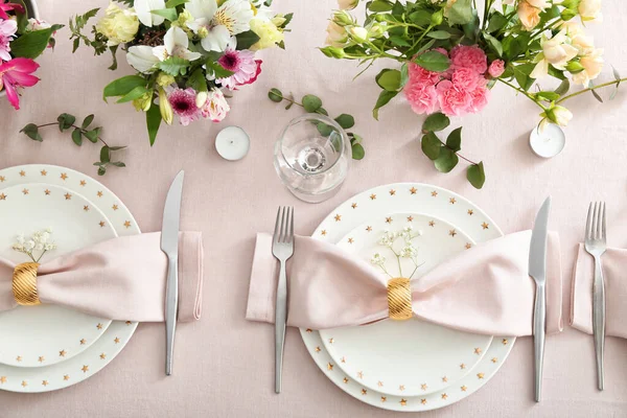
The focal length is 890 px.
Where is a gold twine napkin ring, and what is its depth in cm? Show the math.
Pixel: (25, 284)
Opposite edges: (25, 262), (26, 305)
Apparent size = sqrt((26 - 25)**2 + (305 - 262)**2) = 43 px
Actual size ~ 4.8 cm
Distance from the camera = focal length * actual size / apparent size = 890 * 4.8 / 43 = 99.3 cm
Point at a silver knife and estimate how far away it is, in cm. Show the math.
Pixel: (171, 264)
Opposite edges: (169, 373), (182, 170)
Apparent size = sqrt((182 - 169)**2 + (373 - 170)**2) = 203 px
Actual size ~ 23.3 cm
Distance from the camera = focal length * actual size / apparent size = 890 * 23.3 / 203 = 102.2 cm
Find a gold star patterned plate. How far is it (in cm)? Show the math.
Pixel: (426, 208)
Opposite edges: (405, 183), (412, 411)
Apparent size = sqrt((412 - 405)**2 + (411 - 183)**2) = 228 px
Actual size ~ 26.1 cm
Distance from the camera = focal length * actual size / apparent size = 890 * 26.1 / 228 = 101.9 cm
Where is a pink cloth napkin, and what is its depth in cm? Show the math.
Pixel: (435, 294)
Opposite edges: (250, 284), (560, 291)
Apparent size = sqrt((560 - 250)**2 + (291 - 284)**2) = 310 px
Actual size ~ 34.8 cm
Distance from the camera = focal length * actual size / apparent size = 890 * 34.8 / 310 = 99.9 cm
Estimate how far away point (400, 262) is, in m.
1.01
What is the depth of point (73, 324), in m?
1.01
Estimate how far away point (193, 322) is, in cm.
102.5
